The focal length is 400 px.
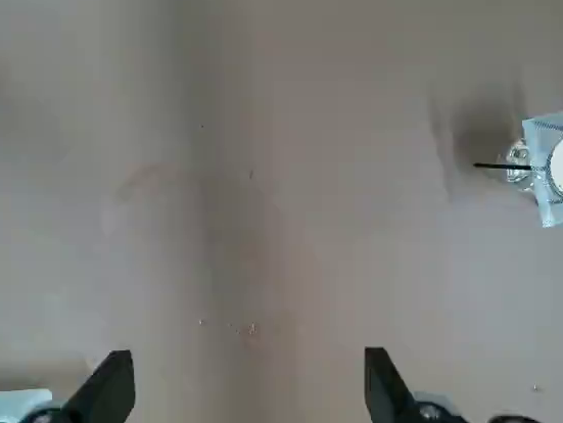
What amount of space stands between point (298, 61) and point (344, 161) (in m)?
0.159

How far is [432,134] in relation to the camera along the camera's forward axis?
0.577 meters

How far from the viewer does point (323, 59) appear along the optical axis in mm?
569

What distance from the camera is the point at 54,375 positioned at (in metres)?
0.643

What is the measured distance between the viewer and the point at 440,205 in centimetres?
58.9

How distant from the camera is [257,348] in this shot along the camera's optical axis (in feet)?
2.053

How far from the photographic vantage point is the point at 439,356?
0.618 meters

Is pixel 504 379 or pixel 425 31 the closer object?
pixel 425 31

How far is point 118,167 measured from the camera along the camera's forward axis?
59.7 centimetres

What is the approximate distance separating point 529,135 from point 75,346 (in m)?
0.718

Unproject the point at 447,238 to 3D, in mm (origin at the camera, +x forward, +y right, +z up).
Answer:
(595, 248, -41)

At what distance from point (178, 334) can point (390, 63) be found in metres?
0.523

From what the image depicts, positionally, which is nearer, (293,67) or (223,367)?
(293,67)

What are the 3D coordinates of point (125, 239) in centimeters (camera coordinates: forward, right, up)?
(61.1, -24.4, -4.4)

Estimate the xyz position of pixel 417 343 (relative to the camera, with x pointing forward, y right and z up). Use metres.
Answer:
(0.616, 0.211, -0.206)

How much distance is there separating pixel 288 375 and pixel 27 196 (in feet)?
1.639

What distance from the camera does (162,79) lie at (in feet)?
1.902

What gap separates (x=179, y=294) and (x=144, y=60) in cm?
35.8

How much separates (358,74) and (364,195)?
0.176 m

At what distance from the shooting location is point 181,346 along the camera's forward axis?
629 millimetres
